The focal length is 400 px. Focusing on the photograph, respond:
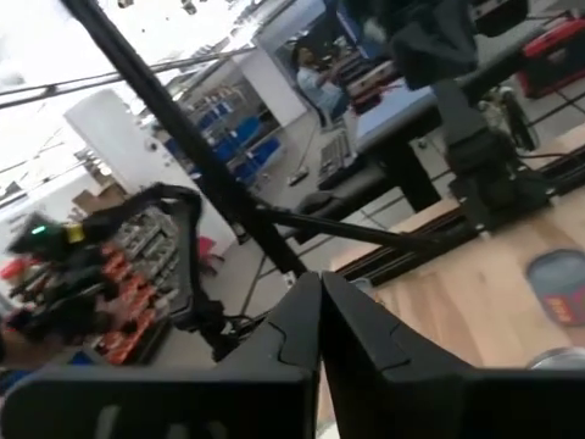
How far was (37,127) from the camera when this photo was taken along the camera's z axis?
4.276 m

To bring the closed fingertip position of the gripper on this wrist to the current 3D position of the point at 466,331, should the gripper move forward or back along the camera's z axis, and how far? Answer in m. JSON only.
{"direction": "forward", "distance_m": 0.393}

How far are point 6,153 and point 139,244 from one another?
1.819 m

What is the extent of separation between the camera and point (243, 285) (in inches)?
140.08

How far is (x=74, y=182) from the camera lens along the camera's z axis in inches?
176.37

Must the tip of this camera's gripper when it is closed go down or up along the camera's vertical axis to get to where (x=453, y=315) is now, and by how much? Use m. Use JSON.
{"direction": "down", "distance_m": 0.110}

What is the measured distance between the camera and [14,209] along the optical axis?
4.213 metres

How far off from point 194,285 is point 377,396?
29.89 inches

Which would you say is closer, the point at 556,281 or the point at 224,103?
the point at 556,281

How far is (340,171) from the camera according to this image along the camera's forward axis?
106.9cm

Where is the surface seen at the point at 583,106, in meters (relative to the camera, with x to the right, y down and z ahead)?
(1.767, -0.686, 2.429)

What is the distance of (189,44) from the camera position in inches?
187.75

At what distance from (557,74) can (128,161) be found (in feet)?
12.931

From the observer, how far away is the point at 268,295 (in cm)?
310.9

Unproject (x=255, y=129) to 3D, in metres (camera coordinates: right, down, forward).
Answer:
(-0.486, -1.158, 5.122)

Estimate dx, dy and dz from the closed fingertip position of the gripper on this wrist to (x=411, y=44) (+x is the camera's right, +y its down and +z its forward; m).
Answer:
(0.100, -0.179, 0.254)

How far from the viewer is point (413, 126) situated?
3.013 ft

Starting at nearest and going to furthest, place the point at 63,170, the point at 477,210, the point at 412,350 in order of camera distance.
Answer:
the point at 412,350 < the point at 477,210 < the point at 63,170

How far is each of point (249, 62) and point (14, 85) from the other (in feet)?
8.445

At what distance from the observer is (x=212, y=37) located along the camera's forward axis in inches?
190.25

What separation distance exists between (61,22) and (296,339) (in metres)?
4.469

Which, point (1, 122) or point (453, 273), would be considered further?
point (1, 122)

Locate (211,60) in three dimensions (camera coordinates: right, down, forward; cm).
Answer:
(-101.5, -198.1, 490.2)

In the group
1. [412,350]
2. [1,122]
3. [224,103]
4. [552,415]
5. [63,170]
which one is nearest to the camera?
[552,415]

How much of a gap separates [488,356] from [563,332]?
0.080 m

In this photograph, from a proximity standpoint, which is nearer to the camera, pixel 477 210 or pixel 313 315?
pixel 313 315

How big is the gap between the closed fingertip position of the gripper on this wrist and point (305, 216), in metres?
0.565
